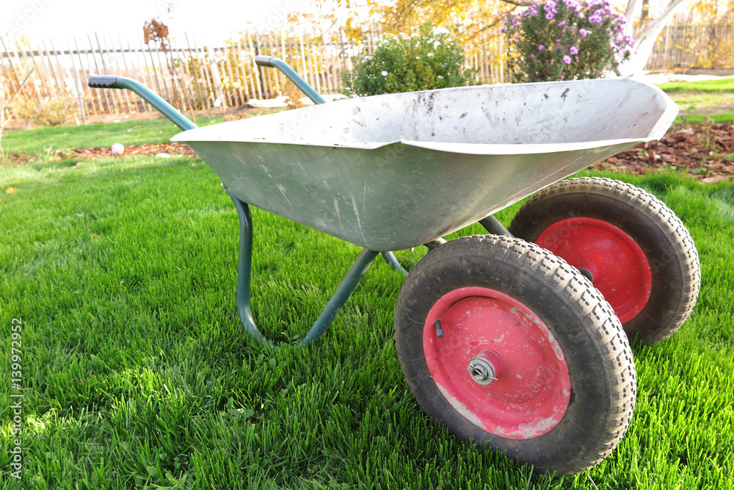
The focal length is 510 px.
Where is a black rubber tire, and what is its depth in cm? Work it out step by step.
Pixel: (567, 325)
Endpoints: (428, 255), (622, 436)
Size in pixels = √((622 - 428)² + (436 - 255)²) = 265 px
Actual size ≈ 34.2 cm
Depth = focal length · actual size / size in pixels = 510 · 34.2 / 265 = 65.8 cm
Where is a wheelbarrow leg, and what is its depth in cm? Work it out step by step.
Pixel: (247, 274)
Endpoints: (240, 261), (343, 305)
Size in pixels = √((343 - 240)² + (305 - 261)²) = 112 px
Actual size ≈ 22.1 cm
Depth = focal length · actual size / size in pixels = 510 · 22.1 / 112 = 100.6 cm
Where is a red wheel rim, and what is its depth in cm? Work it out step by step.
Pixel: (512, 358)
Endpoints: (440, 297), (553, 427)
Size in pixels = √((553 - 440)² + (427 - 297)²) = 172 px
Actual size ≈ 25.1 cm
Depth = focal length · actual size / size in pixels = 510 · 25.1 / 172 = 74.4 cm
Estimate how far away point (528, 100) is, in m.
1.019
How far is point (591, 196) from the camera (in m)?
0.928
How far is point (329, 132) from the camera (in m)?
1.173
